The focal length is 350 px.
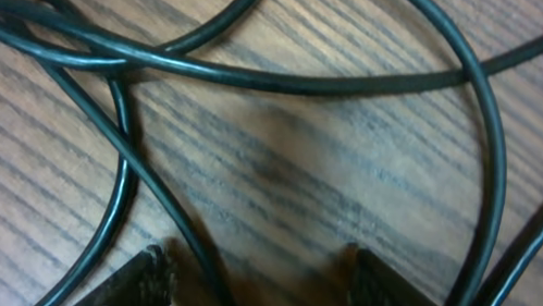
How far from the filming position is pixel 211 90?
106 millimetres

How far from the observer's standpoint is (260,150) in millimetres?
105

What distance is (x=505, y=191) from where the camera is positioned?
0.327ft

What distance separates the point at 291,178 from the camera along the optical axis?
0.10 metres

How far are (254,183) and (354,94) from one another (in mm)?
39

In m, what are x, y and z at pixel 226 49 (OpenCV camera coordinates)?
(-0.014, -0.032, 0.106)

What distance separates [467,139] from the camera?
4.07 inches

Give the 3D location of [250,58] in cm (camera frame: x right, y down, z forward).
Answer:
(-0.6, -2.9, 10.6)

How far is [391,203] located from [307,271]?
31mm

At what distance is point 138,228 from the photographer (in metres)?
0.10

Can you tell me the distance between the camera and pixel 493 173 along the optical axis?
0.10 meters

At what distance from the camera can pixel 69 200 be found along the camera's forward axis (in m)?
0.11

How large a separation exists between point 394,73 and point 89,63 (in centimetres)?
8.7

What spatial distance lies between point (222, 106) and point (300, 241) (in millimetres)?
46

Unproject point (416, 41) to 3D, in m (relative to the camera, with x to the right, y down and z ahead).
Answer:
(0.043, -0.033, 0.105)

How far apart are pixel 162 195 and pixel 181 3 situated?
59mm

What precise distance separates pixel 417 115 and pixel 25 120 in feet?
0.39

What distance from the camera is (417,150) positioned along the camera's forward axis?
10.4 centimetres
